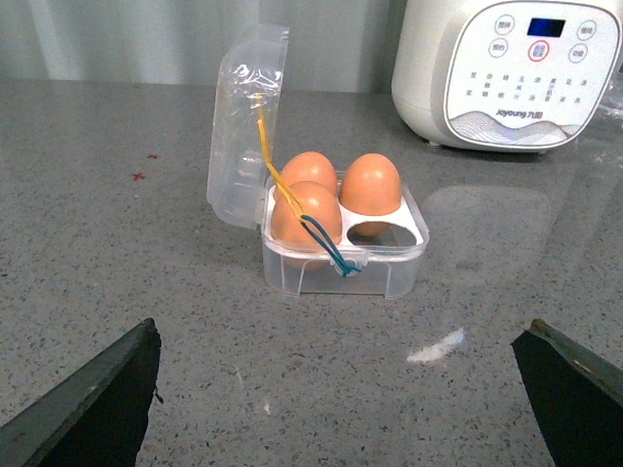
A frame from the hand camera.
Prompt: Along the viewing direction, how far away is the spot at pixel (191, 149)? Reply in plain English.
Response: The camera is 453 mm from the spot at pixel (191, 149).

Prompt: Check which of the spot at pixel (174, 181) and the spot at pixel (305, 144) is farther from the camera. Reply in plain English.
Response: The spot at pixel (305, 144) is the farther one.

Prompt: The spot at pixel (543, 154) or the spot at pixel (510, 190), which one's closer? Reply in plain English.
Response: That's the spot at pixel (510, 190).

Prompt: What's the depth to the spot at pixel (430, 224)? Reply in plain English.
Response: Roughly 353 mm from the viewpoint.

Prompt: Checking: how far is the spot at pixel (510, 190) from the spot at pixel (430, 224)? Reply in plain English.
Response: Approximately 117 mm.

Prompt: I want to know how far the spot at pixel (174, 181) is from the spot at pixel (191, 149). Reply in plain English.
Response: About 78 mm apart.

Prompt: distance camera the spot at pixel (316, 320)
Reply in plain English.
Response: 247 mm or so.

Prompt: Calculate the distance from the spot at pixel (305, 144) to the spot at pixel (316, 320). Reply in plain English.
Response: The distance is about 281 mm.

